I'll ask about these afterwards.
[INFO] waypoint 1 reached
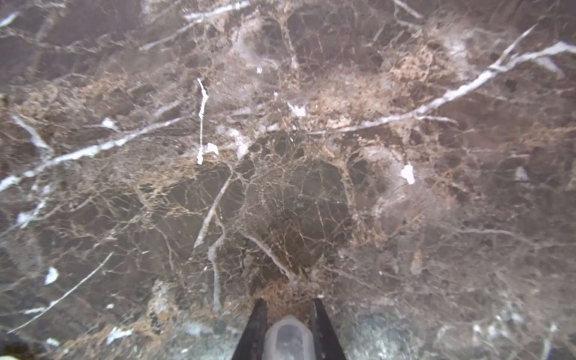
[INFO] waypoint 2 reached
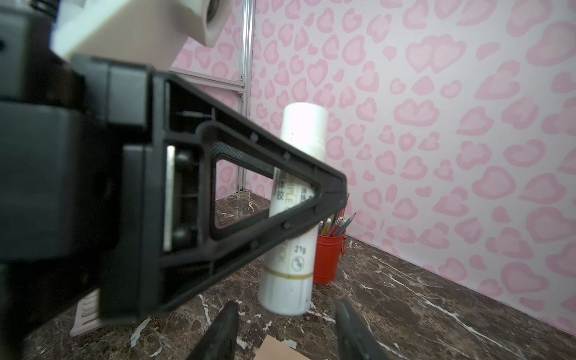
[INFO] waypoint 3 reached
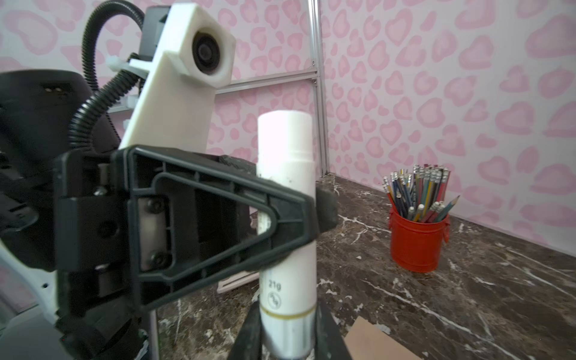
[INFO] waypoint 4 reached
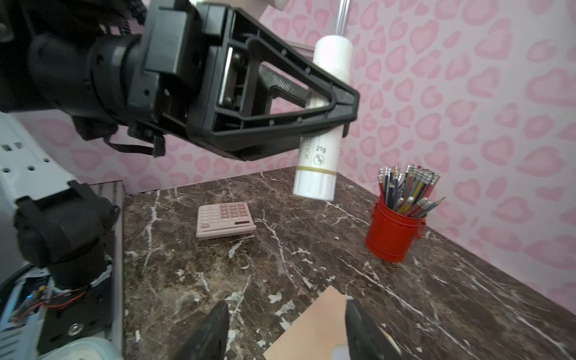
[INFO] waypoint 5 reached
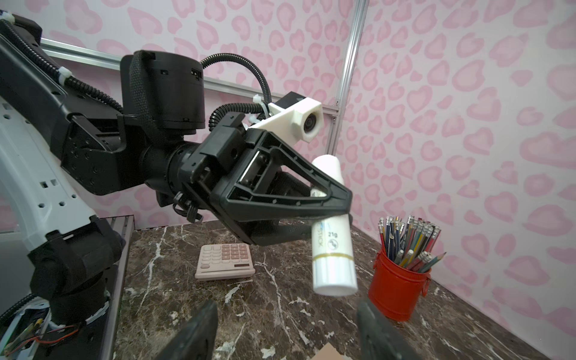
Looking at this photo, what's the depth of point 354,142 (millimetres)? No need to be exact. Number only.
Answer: 829
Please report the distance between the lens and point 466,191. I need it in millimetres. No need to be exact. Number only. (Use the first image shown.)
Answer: 121
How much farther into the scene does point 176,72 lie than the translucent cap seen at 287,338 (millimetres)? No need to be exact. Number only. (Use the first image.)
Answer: 33
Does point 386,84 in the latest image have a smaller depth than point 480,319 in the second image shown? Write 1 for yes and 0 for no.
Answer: 0
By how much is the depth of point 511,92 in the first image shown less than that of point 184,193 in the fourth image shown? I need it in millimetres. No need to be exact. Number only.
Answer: 436
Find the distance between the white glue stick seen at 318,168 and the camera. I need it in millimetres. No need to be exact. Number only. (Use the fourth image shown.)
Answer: 114
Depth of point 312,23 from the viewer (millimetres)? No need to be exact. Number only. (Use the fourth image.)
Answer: 706
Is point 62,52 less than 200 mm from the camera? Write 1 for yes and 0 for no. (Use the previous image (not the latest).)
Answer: 1
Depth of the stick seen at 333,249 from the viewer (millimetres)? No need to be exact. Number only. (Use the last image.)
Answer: 115
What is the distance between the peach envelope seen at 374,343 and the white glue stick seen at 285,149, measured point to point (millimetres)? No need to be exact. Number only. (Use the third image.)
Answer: 373
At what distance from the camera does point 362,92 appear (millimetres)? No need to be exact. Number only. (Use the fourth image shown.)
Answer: 736
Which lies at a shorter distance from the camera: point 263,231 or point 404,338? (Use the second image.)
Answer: point 263,231
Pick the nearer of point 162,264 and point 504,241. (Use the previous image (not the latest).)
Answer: point 162,264
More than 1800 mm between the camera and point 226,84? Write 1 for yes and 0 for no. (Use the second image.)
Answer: 0
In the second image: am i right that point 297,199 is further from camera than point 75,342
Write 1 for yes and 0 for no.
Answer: 0
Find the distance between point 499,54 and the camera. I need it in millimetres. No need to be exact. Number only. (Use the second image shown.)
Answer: 430
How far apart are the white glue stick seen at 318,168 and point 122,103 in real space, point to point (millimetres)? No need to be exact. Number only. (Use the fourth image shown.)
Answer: 120
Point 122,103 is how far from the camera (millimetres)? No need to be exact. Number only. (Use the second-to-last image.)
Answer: 118
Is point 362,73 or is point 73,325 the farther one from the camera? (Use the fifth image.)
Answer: point 362,73
